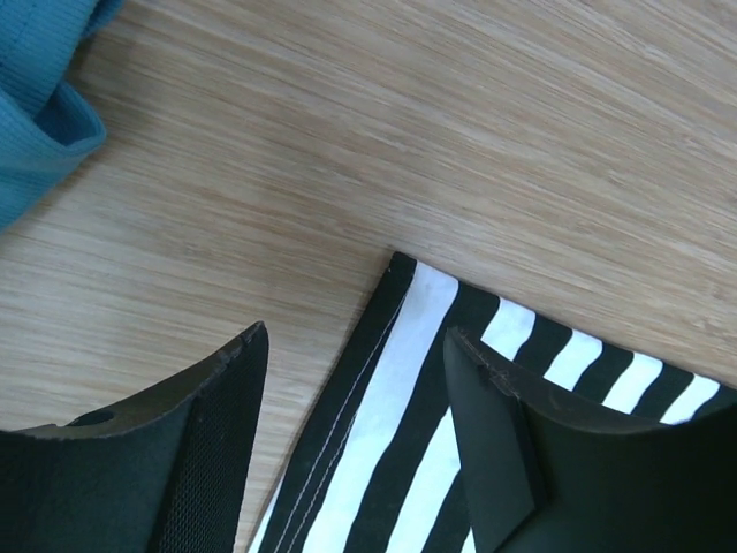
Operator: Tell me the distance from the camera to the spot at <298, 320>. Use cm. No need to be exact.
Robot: Approximately 17 cm.
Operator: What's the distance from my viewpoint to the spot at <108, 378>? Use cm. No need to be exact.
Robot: Estimated at 16 cm.
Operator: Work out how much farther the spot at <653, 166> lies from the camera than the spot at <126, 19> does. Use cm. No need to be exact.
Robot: Something like 5 cm.
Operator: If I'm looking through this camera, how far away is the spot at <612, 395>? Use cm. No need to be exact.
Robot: I'd estimate 21 cm.
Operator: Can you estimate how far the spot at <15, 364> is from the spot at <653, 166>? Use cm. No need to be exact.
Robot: That's roughly 24 cm.
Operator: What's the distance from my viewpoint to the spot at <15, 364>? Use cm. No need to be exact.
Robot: Estimated at 15 cm.
